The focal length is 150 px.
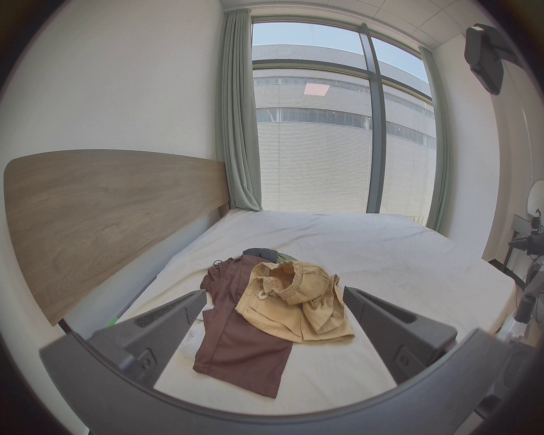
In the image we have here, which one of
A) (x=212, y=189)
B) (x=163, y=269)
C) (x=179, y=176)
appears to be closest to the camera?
(x=163, y=269)

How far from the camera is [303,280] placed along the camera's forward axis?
1.153ft

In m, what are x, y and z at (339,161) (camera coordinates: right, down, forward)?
(0.719, -0.605, 1.439)

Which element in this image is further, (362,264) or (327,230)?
(327,230)

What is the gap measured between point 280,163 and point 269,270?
124.1cm

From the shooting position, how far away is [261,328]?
0.956ft

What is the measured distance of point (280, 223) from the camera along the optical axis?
1.094m

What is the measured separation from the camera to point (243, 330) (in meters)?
0.283

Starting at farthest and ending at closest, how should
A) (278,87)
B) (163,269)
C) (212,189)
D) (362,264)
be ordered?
(278,87)
(212,189)
(362,264)
(163,269)

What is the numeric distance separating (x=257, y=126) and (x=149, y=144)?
98.7 centimetres

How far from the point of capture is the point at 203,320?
300 millimetres

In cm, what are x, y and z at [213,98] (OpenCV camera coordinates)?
(-54.4, -110.5, 107.3)

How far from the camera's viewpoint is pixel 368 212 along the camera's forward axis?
1550 millimetres

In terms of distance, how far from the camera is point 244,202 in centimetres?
137.0

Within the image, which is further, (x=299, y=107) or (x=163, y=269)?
(x=299, y=107)

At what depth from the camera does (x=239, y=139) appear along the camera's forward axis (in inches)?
47.46

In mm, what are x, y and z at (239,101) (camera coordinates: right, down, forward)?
(-301, -1076, 1119)

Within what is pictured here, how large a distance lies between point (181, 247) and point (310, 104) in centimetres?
171.6

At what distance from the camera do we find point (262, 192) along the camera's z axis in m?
1.522

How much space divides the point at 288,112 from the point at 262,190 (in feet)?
2.848

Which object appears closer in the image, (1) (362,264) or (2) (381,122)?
(1) (362,264)

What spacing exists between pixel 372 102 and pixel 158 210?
7.182ft

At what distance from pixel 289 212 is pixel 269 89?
1.316m
